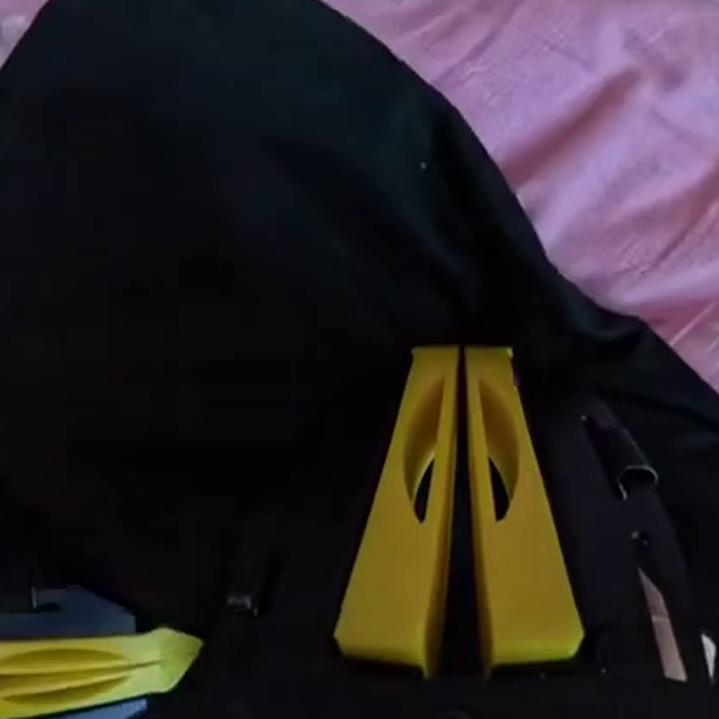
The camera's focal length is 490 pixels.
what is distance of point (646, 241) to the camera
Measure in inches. 5.4 inches.
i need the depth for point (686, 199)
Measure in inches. 5.3 inches.
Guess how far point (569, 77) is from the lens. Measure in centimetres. 14.0 centimetres.
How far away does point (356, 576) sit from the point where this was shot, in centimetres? 6.8 centimetres.
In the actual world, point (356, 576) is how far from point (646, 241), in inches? 5.3 inches.
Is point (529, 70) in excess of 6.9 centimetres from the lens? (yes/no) Yes.
